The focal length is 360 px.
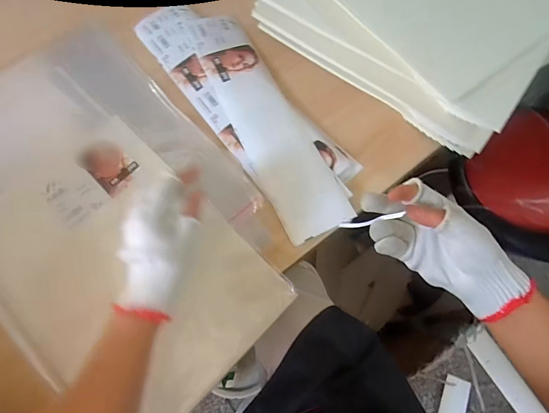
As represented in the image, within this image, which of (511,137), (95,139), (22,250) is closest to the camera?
(22,250)

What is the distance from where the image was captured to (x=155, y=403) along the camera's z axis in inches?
16.59

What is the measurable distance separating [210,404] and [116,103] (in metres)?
0.985

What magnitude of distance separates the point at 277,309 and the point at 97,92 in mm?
410

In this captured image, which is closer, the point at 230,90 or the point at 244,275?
the point at 244,275

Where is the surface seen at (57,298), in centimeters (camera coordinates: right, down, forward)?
(-26.6, 11.2, 43.6)

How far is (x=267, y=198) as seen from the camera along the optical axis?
48.8cm

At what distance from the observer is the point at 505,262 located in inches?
12.93

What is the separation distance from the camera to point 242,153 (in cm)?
50.4

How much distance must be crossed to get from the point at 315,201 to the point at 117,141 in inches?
11.63

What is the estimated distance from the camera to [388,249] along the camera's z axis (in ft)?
1.158

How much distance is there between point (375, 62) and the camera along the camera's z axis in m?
0.461

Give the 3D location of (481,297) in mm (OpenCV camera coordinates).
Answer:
(198, 87, 341)

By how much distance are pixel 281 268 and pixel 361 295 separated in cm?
74.6

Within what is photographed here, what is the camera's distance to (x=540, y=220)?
0.773 meters

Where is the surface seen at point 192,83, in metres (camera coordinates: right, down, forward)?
(-0.122, -0.183, 0.533)

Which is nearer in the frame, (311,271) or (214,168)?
(214,168)

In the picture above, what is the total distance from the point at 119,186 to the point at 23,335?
211mm

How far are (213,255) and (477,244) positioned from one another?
30.3 centimetres

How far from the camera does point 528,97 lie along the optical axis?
4.730 feet

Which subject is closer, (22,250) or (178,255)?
(178,255)

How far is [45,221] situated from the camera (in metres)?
0.468

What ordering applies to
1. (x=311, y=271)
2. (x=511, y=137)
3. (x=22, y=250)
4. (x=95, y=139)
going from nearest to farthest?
(x=22, y=250)
(x=95, y=139)
(x=311, y=271)
(x=511, y=137)
